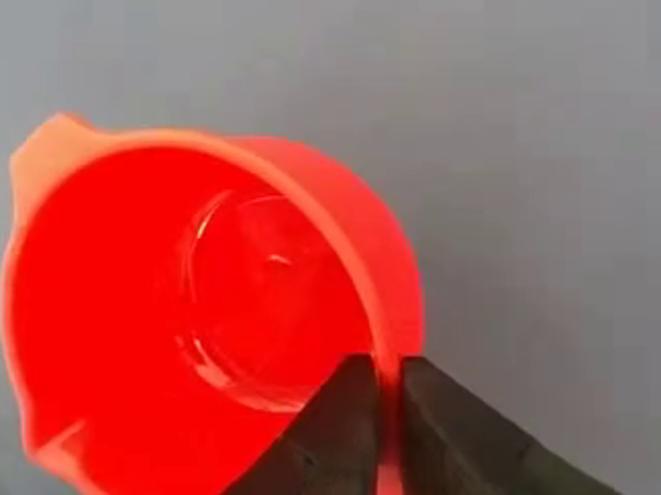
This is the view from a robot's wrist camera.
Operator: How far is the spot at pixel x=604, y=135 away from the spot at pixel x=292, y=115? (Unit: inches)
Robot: Around 3in
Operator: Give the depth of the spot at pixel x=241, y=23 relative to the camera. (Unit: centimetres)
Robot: Around 17cm
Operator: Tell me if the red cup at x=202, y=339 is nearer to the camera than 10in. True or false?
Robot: True
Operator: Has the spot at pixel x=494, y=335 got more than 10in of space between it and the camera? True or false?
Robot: False
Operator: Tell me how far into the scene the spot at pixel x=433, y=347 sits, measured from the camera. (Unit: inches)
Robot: Around 7in
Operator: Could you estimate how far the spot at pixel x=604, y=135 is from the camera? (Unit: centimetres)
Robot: Around 15cm
